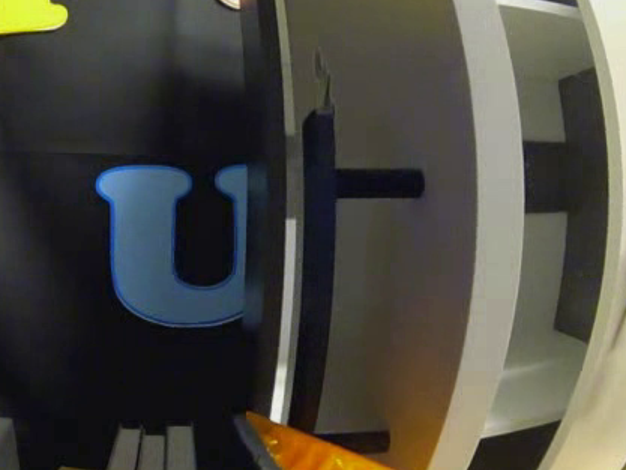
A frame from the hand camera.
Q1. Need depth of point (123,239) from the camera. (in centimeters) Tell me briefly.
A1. I'd say 78.4 centimetres.

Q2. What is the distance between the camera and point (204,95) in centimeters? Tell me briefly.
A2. About 81.4 centimetres.

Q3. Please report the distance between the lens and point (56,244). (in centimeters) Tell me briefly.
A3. It's about 74.1 centimetres away.

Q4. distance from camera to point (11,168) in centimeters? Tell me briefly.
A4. I'd estimate 70.2 centimetres.

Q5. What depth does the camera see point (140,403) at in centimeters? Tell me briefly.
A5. It's roughly 81.8 centimetres from the lens.

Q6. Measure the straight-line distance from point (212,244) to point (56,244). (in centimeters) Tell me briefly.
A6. They're about 27.8 centimetres apart.

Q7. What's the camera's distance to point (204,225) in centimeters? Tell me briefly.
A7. I'd estimate 82.9 centimetres.

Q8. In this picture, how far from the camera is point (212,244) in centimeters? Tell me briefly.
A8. 83.6 centimetres.

